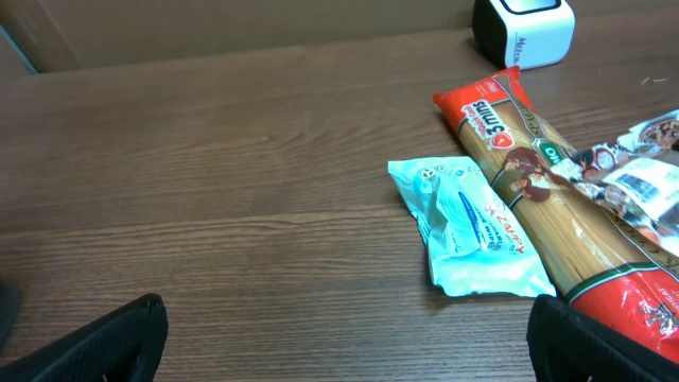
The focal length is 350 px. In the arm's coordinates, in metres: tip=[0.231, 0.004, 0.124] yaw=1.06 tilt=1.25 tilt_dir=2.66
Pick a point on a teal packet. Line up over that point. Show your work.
Teal packet: at (484, 258)
Where the gripper would land: below the picture
Offset right in the picture ≈ 0.090 m
Offset up in the picture ≈ 0.092 m
Picture right, in the arm's axes = (cos(yaw), sin(yaw)) = (cos(1.06), sin(1.06)) = (0.489, 0.872)
Picture up, in the arm's axes = (-sin(yaw), cos(yaw)) = (-0.872, 0.489)
Move = offset right · picture right + offset up · picture up = 0.090 · (0.489, 0.872) + 0.092 · (-0.872, 0.489) = (-0.036, 0.123) m
Target = tip + move = (0.231, 0.004) + (-0.036, 0.123) = (0.195, 0.127) m
Distance to move = √((-0.036)² + 0.123²) = 0.128 m
Lined up before moving (within 0.02 m)? 0.128 ≥ 0.02, so no
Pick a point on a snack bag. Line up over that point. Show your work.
Snack bag: at (623, 173)
Where the gripper would land: below the picture
Offset right in the picture ≈ 0.183 m
Offset up in the picture ≈ 0.127 m
Picture right, in the arm's axes = (cos(yaw), sin(yaw)) = (cos(1.06), sin(1.06)) = (0.489, 0.872)
Picture up, in the arm's axes = (-sin(yaw), cos(yaw)) = (-0.872, 0.489)
Move = offset right · picture right + offset up · picture up = 0.183 · (0.489, 0.872) + 0.127 · (-0.872, 0.489) = (-0.021, 0.222) m
Target = tip + move = (0.231, 0.004) + (-0.021, 0.222) = (0.210, 0.226) m
Distance to move = √((-0.021)² + 0.222²) = 0.223 m
Lined up before moving (within 0.02 m)? 0.223 ≥ 0.02, so no
